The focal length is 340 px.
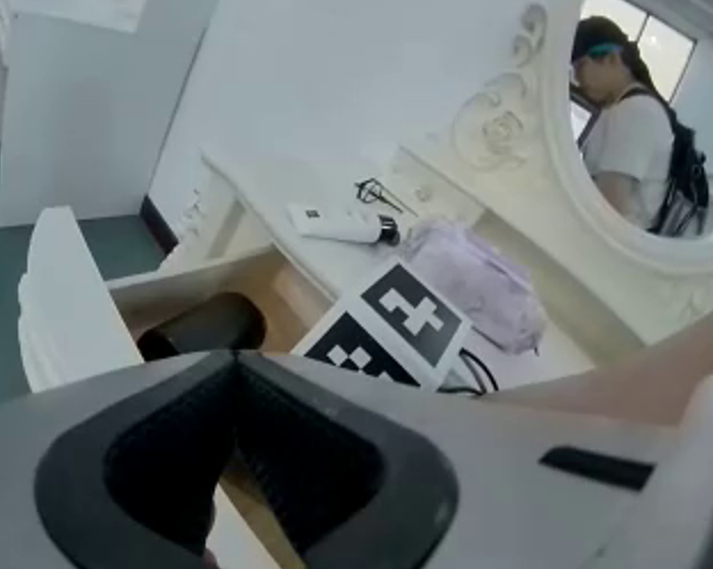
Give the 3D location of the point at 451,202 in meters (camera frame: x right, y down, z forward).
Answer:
(0.150, -0.121, 0.553)

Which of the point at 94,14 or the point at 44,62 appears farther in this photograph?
the point at 94,14

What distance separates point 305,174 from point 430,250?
7.42 inches

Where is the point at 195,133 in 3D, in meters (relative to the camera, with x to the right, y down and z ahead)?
(-0.501, -0.481, 0.954)

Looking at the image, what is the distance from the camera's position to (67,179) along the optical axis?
2.687 ft

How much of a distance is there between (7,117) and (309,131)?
0.85m

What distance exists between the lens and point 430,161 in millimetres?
548

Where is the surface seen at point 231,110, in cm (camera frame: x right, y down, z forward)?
(-33.7, -49.8, 86.4)

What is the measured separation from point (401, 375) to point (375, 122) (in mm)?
638

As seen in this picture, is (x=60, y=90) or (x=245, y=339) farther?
(x=60, y=90)

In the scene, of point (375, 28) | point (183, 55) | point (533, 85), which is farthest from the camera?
point (183, 55)

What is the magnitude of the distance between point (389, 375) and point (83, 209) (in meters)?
1.27

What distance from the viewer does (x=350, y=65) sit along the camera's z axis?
2.232ft

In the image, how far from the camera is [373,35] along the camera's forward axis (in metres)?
0.64

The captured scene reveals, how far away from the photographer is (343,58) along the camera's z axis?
2.237ft

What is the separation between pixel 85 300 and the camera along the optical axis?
0.610ft

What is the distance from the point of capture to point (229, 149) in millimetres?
904

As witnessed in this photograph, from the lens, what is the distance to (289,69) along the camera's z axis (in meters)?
0.75

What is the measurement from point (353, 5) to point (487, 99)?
14.62 inches

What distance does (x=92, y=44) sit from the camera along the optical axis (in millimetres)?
578

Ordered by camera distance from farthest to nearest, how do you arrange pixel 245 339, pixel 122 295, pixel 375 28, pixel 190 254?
pixel 375 28
pixel 190 254
pixel 245 339
pixel 122 295

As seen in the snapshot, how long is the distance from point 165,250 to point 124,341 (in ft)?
3.68

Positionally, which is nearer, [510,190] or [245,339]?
[245,339]
